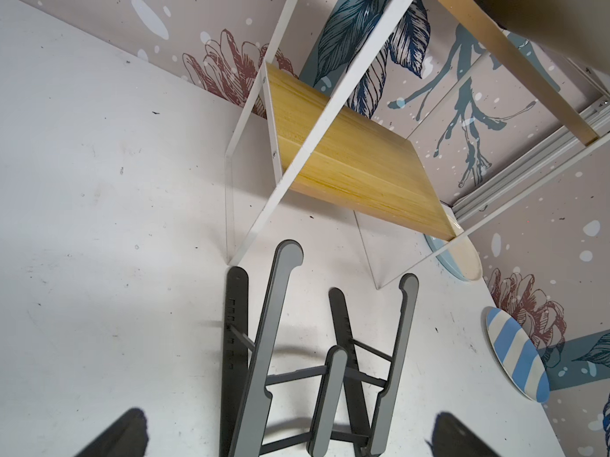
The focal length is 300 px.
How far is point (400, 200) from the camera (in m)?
0.38
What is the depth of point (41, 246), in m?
0.30
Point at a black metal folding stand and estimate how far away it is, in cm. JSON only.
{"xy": [246, 398], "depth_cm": 26.4}
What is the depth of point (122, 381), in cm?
27.7
